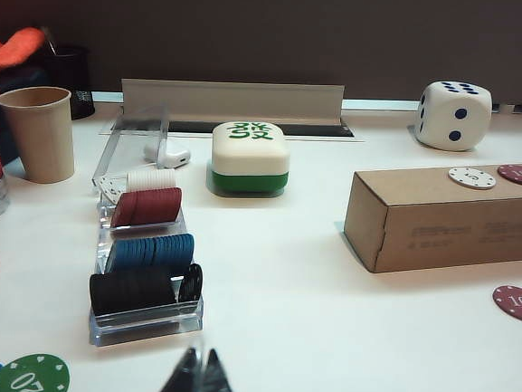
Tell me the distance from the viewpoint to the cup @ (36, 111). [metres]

0.421 meters.

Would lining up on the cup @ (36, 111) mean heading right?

No.

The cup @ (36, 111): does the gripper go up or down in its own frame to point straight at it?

Down.

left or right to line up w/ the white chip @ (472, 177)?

Right.

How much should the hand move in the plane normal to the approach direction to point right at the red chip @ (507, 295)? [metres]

0.222 meters right, 0.148 meters down.

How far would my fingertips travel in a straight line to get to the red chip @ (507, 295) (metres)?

0.329 meters.

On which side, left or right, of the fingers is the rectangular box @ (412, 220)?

Right.

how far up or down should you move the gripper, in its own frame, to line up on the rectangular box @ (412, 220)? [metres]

0.095 meters down.

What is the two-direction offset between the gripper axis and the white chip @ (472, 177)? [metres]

0.211 meters right, 0.078 meters down.

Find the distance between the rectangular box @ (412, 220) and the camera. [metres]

0.331 meters.

